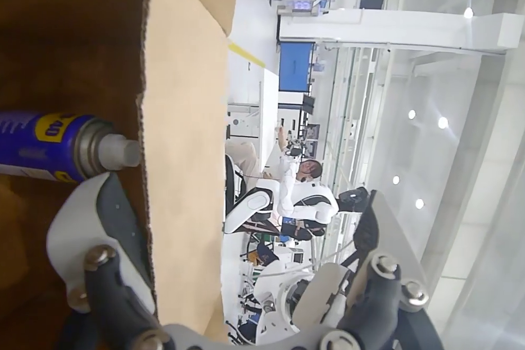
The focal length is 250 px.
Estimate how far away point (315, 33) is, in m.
5.98
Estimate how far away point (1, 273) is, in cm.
18.6
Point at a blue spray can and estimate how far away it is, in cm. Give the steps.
Location: (34, 146)
Endpoints: (51, 181), (55, 112)
Apparent span = √((55 - 51)² + (181 - 112)²) = 69 px
Real span ≈ 4.1 cm
Distance = focal length × real span / apparent span = 250 × 4.1 / 69 = 14.9 cm
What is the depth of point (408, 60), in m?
5.98
